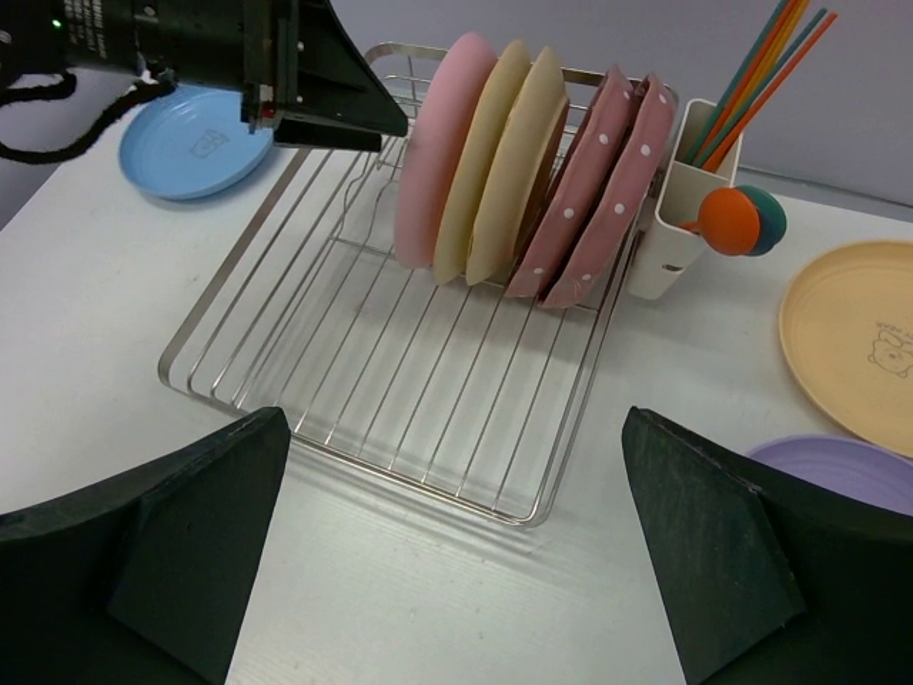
To avoid the lavender plate located at (853, 470), the gripper should sidestep left.
For the dish rack located at (448, 391) to get to the lavender plate located at (853, 470), it must be dragged across the image to the right.
